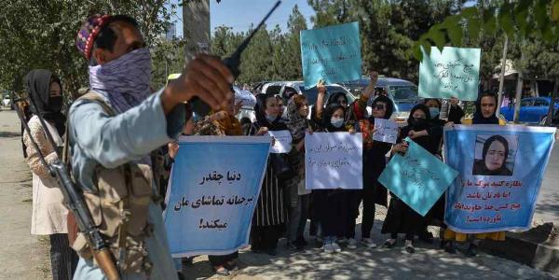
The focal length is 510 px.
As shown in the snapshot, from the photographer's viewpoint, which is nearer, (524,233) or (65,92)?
(524,233)

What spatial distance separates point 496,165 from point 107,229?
4380mm

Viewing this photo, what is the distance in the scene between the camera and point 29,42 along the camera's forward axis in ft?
25.0

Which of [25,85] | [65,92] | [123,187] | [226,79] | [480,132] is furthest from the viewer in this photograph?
[65,92]

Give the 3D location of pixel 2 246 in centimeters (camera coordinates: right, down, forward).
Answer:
(-299, 115, 554)

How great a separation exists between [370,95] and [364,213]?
132cm

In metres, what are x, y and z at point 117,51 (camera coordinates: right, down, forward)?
(-0.56, -0.31, 1.79)

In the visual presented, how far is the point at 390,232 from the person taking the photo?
18.7 ft

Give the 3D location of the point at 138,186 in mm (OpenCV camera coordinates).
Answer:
(-494, 162, 1797)

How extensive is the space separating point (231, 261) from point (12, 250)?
2414mm

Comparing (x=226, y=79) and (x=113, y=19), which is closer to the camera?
(x=226, y=79)

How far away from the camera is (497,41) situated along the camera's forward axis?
23.9 m

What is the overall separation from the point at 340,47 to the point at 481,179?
2.00 meters

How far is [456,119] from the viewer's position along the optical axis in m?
5.70

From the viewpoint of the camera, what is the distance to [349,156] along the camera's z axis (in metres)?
5.39

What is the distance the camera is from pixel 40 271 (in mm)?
4852

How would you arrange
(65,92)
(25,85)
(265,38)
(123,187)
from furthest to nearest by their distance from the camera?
(265,38), (65,92), (25,85), (123,187)

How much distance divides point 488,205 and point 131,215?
4.33 meters

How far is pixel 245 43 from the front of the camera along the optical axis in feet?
5.24

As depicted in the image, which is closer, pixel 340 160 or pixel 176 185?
pixel 176 185

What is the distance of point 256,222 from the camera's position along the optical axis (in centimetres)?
533

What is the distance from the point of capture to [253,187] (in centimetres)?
470

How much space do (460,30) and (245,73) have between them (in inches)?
1698
